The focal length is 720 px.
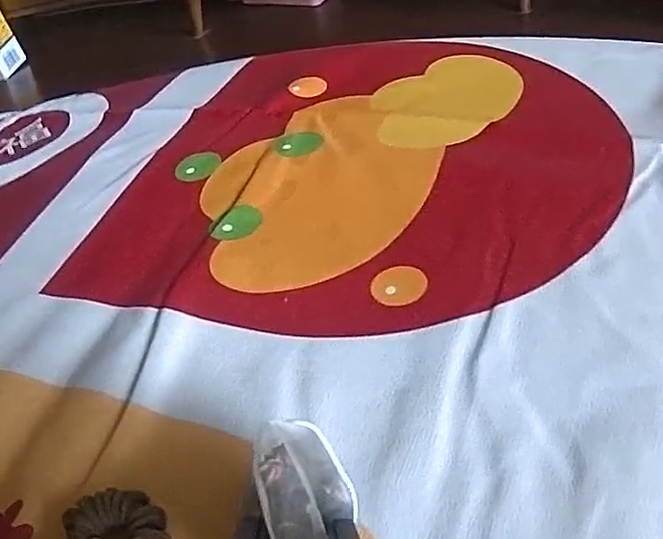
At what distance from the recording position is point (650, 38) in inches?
48.80

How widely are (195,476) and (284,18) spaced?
154.5 centimetres

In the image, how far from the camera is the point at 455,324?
8.33 inches

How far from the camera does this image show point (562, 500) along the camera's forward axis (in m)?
0.162

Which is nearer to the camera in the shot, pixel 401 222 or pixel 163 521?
pixel 163 521

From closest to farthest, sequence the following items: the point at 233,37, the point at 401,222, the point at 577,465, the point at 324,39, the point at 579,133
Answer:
the point at 577,465 < the point at 401,222 < the point at 579,133 < the point at 324,39 < the point at 233,37

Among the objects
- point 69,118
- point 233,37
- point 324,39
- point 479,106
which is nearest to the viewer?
point 479,106

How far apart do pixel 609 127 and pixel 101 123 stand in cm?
24.9

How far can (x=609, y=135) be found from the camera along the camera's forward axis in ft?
0.892

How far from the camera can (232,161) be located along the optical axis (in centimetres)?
30.3

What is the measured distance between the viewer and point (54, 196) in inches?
12.38

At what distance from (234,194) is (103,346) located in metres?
0.086

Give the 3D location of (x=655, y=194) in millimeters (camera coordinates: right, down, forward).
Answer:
(117, -30, 240)

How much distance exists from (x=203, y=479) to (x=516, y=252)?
0.123 m

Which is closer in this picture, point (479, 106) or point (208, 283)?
point (208, 283)

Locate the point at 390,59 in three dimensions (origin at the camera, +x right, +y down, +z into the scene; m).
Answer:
(0.030, -0.107, 0.352)

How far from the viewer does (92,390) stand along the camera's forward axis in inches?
8.54

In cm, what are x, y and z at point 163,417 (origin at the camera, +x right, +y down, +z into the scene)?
(-4.9, 4.3, 20.4)

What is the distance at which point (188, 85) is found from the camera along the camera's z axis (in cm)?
37.4

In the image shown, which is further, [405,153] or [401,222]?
[405,153]

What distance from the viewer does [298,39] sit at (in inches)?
58.54

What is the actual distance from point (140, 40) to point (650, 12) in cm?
117.4

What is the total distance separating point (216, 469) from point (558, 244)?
131 millimetres
